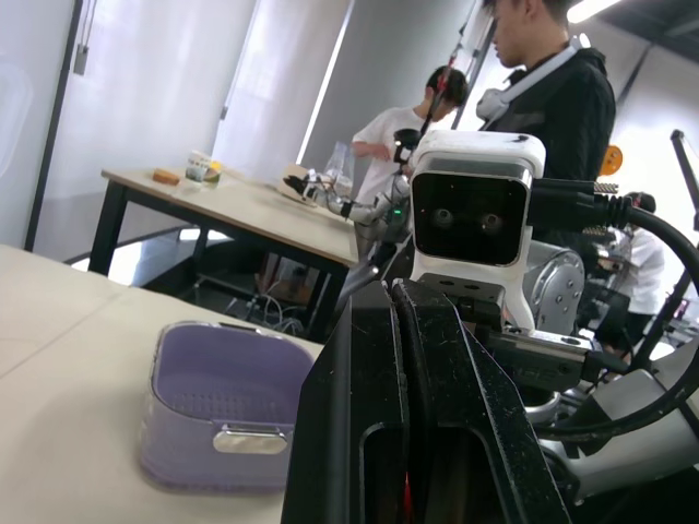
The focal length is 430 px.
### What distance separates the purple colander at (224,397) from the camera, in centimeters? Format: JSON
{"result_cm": 42.4}

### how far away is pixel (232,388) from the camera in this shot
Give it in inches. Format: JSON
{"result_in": 17.4}

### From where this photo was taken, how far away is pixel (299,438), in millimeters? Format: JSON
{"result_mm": 61}

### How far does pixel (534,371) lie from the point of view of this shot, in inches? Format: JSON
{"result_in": 6.5}

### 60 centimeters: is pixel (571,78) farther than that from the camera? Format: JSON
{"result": true}

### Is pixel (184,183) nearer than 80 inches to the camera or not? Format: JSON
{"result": true}

